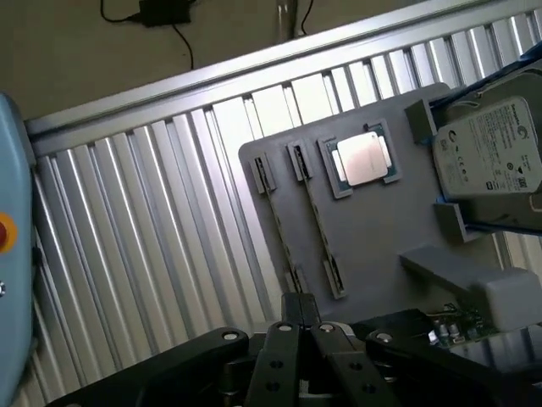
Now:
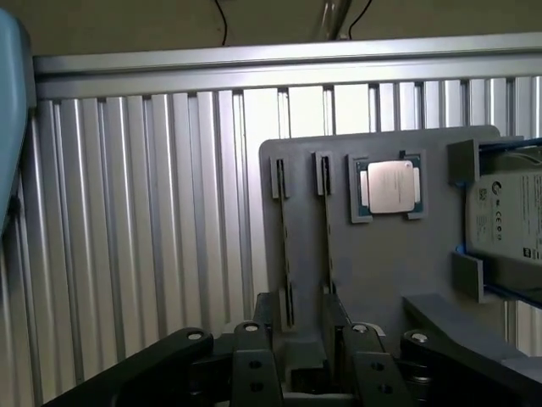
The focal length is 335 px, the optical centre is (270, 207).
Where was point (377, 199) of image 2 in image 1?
[352, 172]
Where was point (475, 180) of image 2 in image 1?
[433, 134]
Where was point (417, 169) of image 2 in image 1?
[381, 137]
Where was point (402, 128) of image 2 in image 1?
[361, 104]
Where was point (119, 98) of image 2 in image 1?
[106, 139]
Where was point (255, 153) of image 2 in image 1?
[236, 158]
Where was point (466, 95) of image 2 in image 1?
[411, 61]
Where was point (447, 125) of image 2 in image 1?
[401, 91]
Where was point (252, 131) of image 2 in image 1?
[229, 139]
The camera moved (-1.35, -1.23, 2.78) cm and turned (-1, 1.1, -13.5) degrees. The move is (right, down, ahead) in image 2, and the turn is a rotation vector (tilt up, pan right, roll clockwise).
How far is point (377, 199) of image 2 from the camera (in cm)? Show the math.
Same point in image 1: (352, 172)
Lens distortion: small
Corrected for the turn = (352, 172) rotated by (1, -1.1, 13.5) degrees = (352, 186)
Parallax in x = 352 - 377 = -25 px
Pixels from centre = 352 - 270 = 82 px
Depth = (focal length × move right - pixels from centre × move ahead) / parallax = (335 × (-1.35) - 82 × 2.78) / (-25) = (-452.25 - 227.96) / (-25) = -680.21 / (-25) = 27.2 cm
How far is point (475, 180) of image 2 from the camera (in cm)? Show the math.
Same point in image 1: (433, 134)
Lens distortion: small
Corrected for the turn = (433, 134) rotated by (1, -1.1, 13.5) degrees = (439, 168)
Parallax in x = 439 - 475 = -36 px
Pixels from centre = 439 - 270 = 169 px
Depth = (focal length × move right - pixels from centre × move ahead) / parallax = (335 × (-1.35) - 169 × 2.78) / (-36) = (-452.25 - 469.82) / (-36) = -922.07 / (-36) = 25.6 cm
